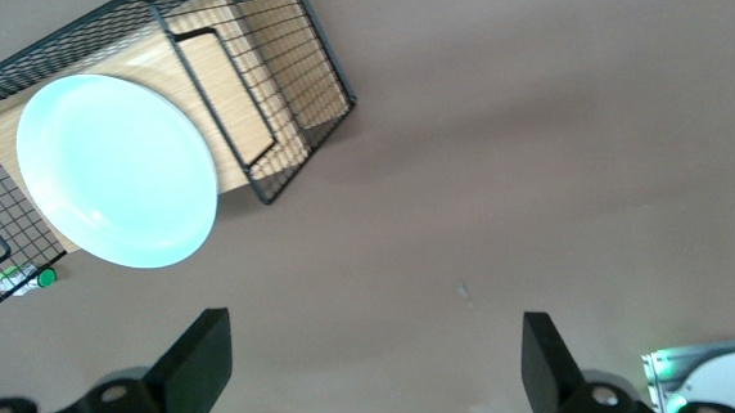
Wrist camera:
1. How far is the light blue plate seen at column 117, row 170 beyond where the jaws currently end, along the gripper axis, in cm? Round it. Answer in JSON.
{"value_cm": 29}
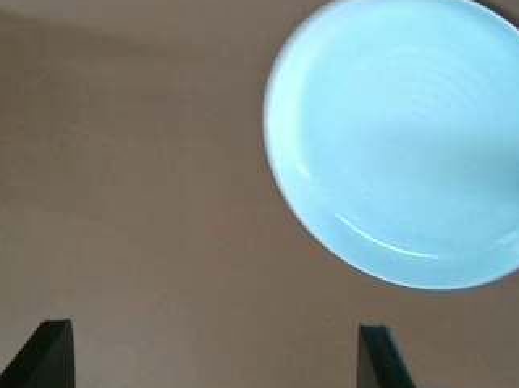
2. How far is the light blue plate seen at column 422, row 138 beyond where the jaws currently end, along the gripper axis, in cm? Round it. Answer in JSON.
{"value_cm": 21}
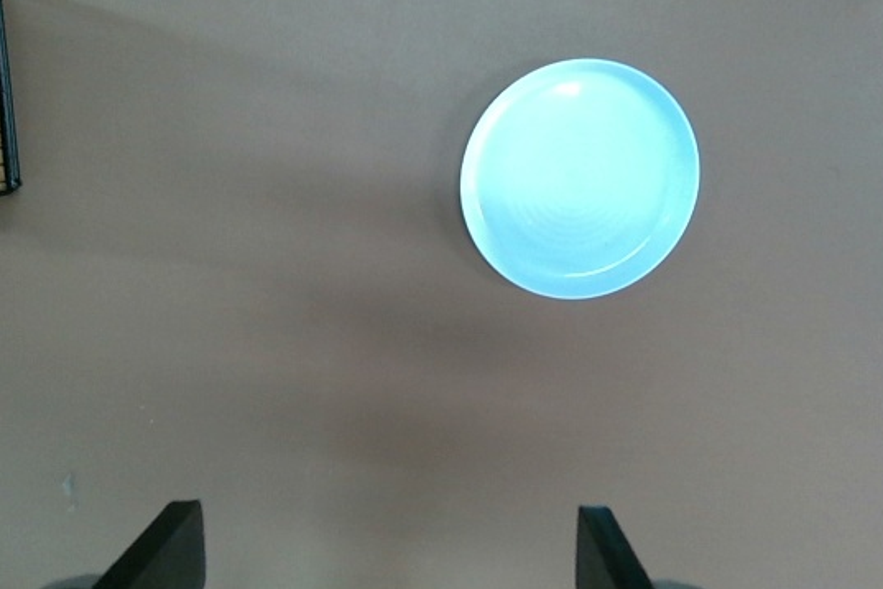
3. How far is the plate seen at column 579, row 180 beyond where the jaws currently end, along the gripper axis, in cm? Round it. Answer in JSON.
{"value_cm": 36}
